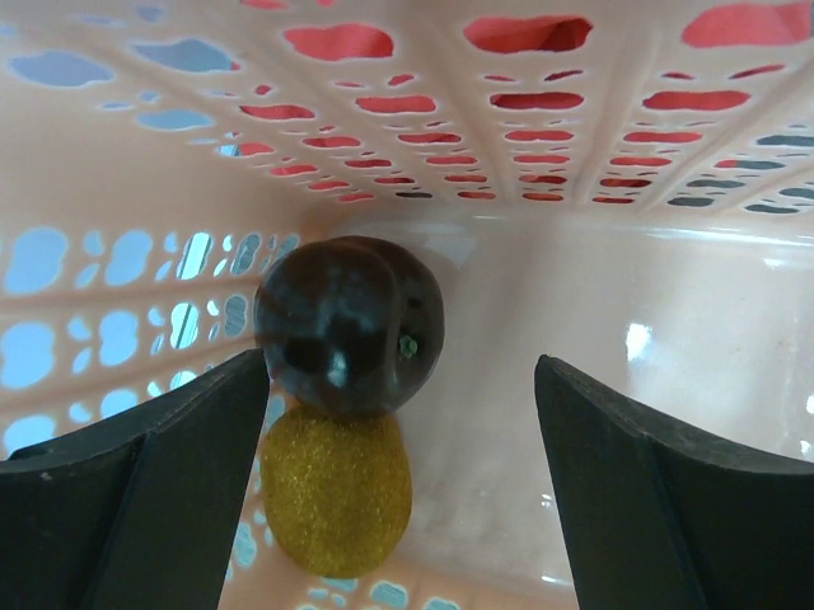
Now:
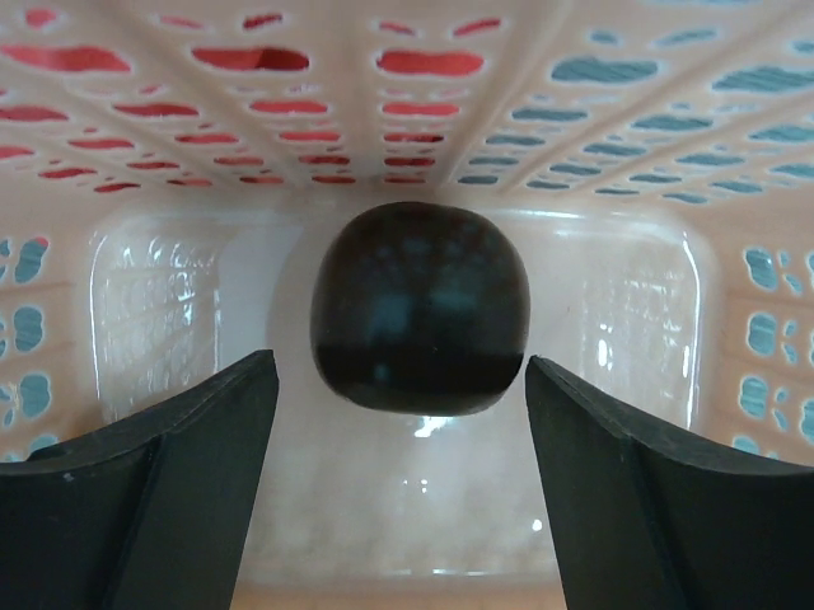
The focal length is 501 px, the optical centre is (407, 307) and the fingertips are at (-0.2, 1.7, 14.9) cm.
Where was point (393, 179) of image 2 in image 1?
[601, 199]
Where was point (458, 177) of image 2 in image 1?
[669, 198]
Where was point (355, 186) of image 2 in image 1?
[560, 203]
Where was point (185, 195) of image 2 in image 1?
[402, 205]
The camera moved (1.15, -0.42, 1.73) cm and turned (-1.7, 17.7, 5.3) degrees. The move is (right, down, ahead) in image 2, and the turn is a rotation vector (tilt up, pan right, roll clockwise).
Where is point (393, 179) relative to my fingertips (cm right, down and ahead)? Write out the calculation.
In image 1: (601, 199)
Lens distortion: small
Without the rotation = (601, 199) rotated by (1.7, -17.7, -5.3) degrees = (428, 181)
Shift in x = 428 − 393 = 35 px
Pixels from centre = 428 − 407 = 21 px
Depth = (focal length × move right − pixels from centre × move ahead) ÷ shift = (501 × 1.15 − 21 × 1.73) ÷ 35 = (576.15 − 36.33) ÷ 35 = 539.82 ÷ 35 = 15.4 cm
Right of the camera = (x − centre x) × depth ÷ focal length = (393 − 407) × 15.4 ÷ 501 = -0.4 cm
Down from the camera = (y − centre y) × depth ÷ focal length = (179 − 307) × 15.4 ÷ 501 = -3.9 cm
Offset = (right, down, depth) − fingertips = (-0.4, -3.9, 15.4) − (-0.2, 1.7, 14.9) = (-0.2, -5.6, 0.5) cm
Between the fingers? no
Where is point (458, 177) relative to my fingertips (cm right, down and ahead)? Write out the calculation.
In image 1: (669, 198)
Lens distortion: small, but the parallax is too slight for a reliable depth
Estimated depth ≈ 14.6 cm
Right of the camera = (x − centre x) × depth ÷ focal length = (458 − 407) × 14.6 ÷ 501 = 1.5 cm
Down from the camera = (y − centre y) × depth ÷ focal length = (177 − 307) × 14.6 ÷ 501 = -3.8 cm
Offset = (right, down, depth) − fingertips = (1.5, -3.8, 14.6) − (-0.2, 1.7, 14.9) = (1.7, -5.5, -0.3) cm
Between the fingers? no
